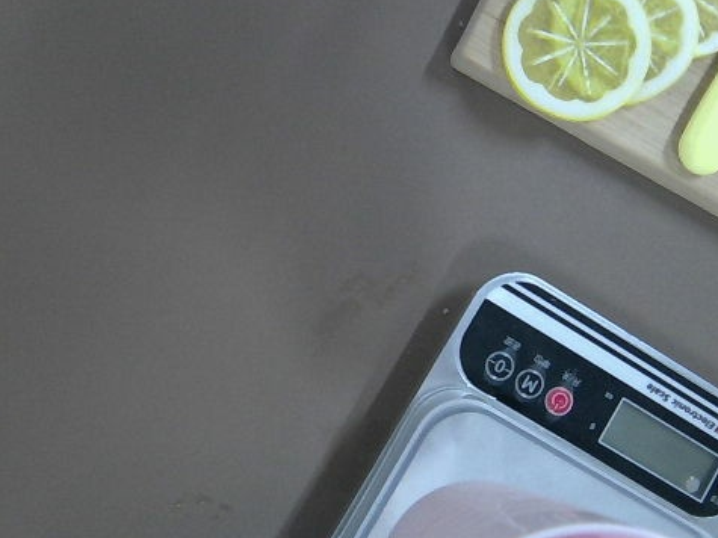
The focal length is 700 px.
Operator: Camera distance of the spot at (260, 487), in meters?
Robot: About 0.292 meters.
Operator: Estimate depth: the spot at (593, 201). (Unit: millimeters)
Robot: About 308 millimeters.
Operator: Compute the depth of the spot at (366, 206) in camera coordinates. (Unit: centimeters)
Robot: About 29.5 centimeters.
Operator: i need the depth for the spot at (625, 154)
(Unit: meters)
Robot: About 0.301 meters.
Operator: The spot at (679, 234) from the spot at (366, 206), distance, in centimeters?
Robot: About 13.9 centimeters.
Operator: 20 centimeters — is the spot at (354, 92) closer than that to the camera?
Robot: No.
